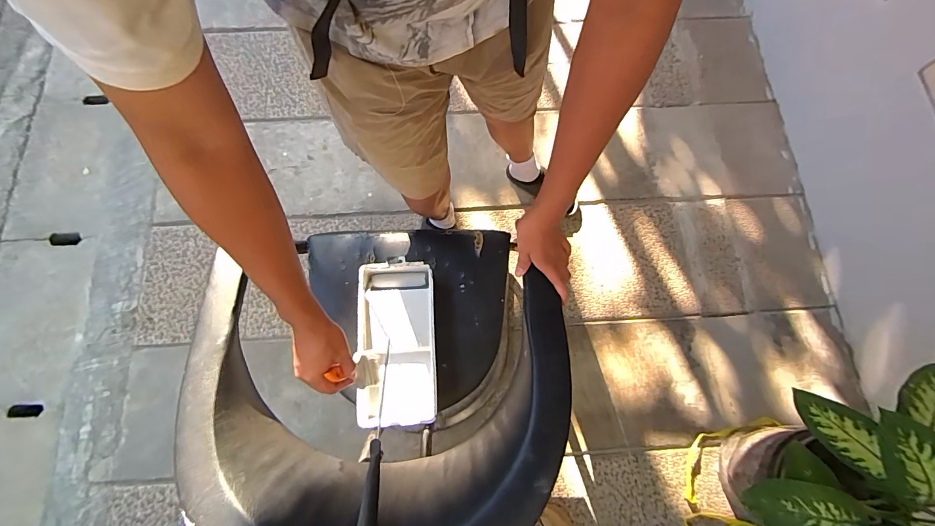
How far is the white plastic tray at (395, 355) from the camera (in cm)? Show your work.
Edges: (391, 260), (397, 426)
Actual size ≈ 35.2 cm
Size in pixels = √((397 − 391)² + (426 − 260)²) = 166 px
Focal length ≈ 390 px
Depth = focal length × actual size / size in pixels = 390 × 35.2 / 166 = 82.7 cm
